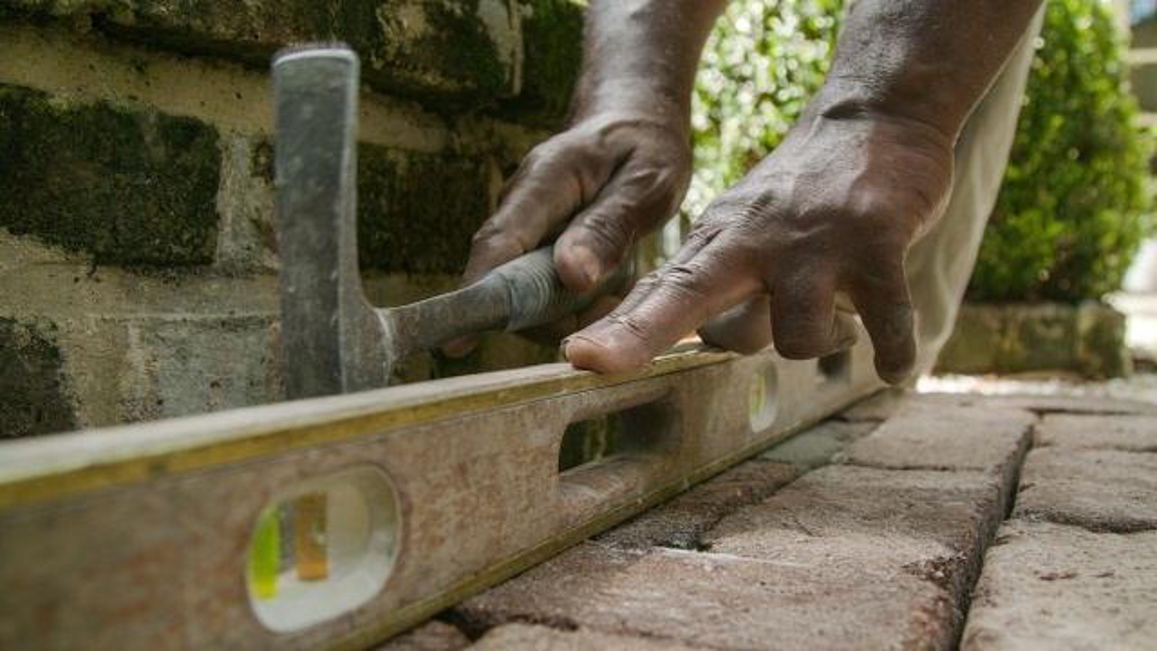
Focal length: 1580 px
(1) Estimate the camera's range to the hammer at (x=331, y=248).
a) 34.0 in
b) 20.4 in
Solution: b)
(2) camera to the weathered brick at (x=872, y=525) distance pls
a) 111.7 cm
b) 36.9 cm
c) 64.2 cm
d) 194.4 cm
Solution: c)
